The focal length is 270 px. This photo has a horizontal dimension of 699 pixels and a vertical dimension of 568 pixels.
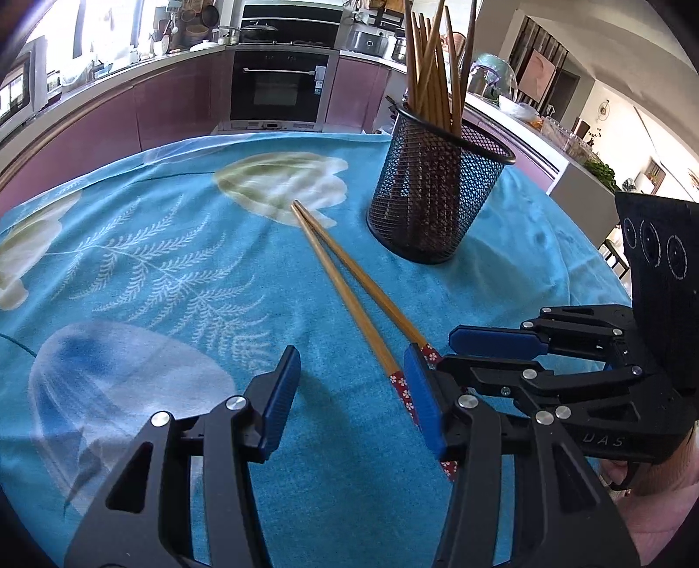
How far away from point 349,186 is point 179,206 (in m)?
0.153

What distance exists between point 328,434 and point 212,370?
6.4 cm

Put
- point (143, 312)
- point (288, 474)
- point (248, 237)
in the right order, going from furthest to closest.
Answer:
1. point (248, 237)
2. point (143, 312)
3. point (288, 474)

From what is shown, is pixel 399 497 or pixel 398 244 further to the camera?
pixel 398 244

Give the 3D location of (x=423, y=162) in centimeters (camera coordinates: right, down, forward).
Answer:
(4.3, -7.3, 14.7)

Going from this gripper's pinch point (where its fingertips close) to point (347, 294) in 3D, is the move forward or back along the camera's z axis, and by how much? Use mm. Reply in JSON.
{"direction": "forward", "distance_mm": 32}

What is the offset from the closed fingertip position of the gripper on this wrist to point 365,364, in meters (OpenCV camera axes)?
(0.007, 0.008, 0.007)

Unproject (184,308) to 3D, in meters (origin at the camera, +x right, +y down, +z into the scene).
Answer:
(-0.095, 0.015, 0.131)

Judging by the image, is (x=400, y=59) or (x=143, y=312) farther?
(x=400, y=59)

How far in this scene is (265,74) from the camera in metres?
1.578

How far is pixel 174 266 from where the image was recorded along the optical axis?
146mm

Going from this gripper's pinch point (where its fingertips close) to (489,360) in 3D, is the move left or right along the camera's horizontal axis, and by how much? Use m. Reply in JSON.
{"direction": "right", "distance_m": 0.068}

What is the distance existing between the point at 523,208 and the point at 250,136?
14.89 inches

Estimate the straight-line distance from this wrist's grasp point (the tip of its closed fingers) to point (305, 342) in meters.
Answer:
0.026

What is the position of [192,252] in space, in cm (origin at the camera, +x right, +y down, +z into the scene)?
(-10.5, -2.0, 15.6)

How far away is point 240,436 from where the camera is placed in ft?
0.208

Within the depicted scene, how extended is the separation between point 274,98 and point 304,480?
241.6 cm

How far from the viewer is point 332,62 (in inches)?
62.64

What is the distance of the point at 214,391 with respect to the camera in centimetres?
10.8

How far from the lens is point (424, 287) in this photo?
18.2cm

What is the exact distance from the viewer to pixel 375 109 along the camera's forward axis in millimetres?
1881

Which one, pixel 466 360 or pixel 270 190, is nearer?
pixel 466 360

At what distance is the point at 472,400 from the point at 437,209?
12.7 centimetres

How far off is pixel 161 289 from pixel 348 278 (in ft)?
0.392

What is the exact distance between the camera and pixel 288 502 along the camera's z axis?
85 mm

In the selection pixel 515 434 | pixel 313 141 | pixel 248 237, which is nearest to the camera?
pixel 515 434

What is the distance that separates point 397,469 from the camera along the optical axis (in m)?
0.104
